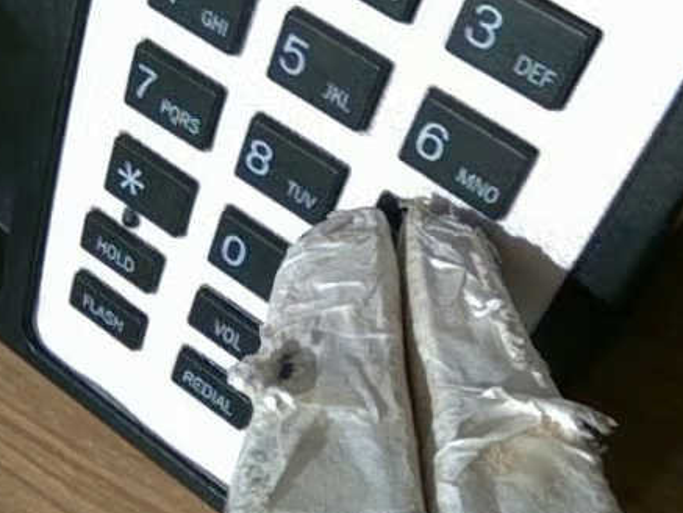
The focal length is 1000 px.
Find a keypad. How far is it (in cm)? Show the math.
Position in the image: (319, 72)
Edge pixels: (277, 41), (379, 99)
Span in pixels = √((379 − 277)² + (99 − 41)²) = 117 px
Physical span ≈ 1.5 cm
Depth = focal length × physical span / span in pixels = 1000 × 1.5 / 117 = 12.8 cm
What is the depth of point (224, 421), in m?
0.155
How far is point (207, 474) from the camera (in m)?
0.165
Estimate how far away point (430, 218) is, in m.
0.119
